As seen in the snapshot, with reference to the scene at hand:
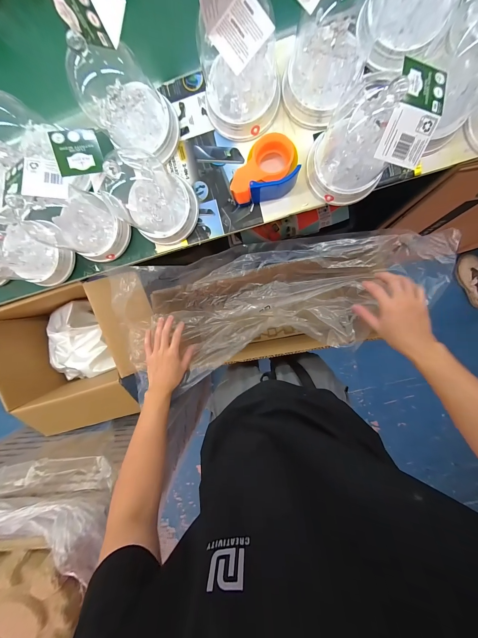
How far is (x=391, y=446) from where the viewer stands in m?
1.29

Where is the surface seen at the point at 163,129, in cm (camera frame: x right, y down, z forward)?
(-16.1, -40.3, 49.5)

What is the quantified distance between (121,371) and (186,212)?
17.63 inches

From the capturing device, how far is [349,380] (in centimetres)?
127.8

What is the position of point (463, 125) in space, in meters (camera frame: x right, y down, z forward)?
(0.446, -0.384, 0.460)

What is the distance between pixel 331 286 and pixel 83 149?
0.53 metres

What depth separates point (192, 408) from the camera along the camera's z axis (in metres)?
1.00

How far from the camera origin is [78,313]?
2.405 ft

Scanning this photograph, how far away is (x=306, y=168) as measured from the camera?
49.6 cm

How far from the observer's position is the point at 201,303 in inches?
23.52

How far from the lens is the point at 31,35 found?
23.87 inches

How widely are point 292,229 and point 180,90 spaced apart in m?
0.48

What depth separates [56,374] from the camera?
80.3 centimetres

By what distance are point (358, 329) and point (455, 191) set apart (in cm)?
53.4

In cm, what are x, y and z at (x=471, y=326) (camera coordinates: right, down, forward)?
(125.0, 4.0, 124.5)

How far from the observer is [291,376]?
564mm

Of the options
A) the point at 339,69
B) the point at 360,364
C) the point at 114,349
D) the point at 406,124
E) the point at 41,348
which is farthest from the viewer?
the point at 360,364

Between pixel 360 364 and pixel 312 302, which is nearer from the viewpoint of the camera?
pixel 312 302

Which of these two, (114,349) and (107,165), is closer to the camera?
(107,165)

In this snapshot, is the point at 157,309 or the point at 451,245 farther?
the point at 157,309

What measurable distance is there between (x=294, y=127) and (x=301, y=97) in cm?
4.8

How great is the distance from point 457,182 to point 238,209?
2.072 feet

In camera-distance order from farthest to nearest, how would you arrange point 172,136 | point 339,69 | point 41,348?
1. point 41,348
2. point 172,136
3. point 339,69
